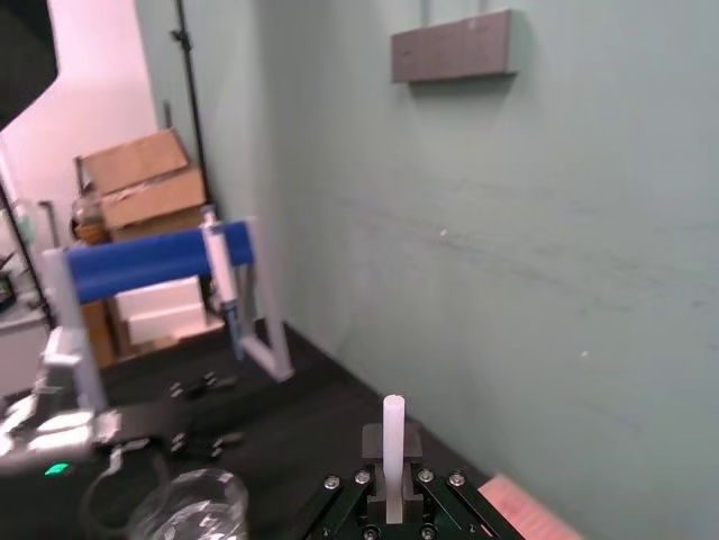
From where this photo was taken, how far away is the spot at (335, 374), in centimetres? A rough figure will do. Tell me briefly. Approximately 79cm.
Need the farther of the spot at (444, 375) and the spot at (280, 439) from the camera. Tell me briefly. That's the spot at (444, 375).
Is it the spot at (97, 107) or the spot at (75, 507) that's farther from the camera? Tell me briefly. The spot at (97, 107), by depth.
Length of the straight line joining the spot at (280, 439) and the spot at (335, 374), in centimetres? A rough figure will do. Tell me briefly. ~18cm
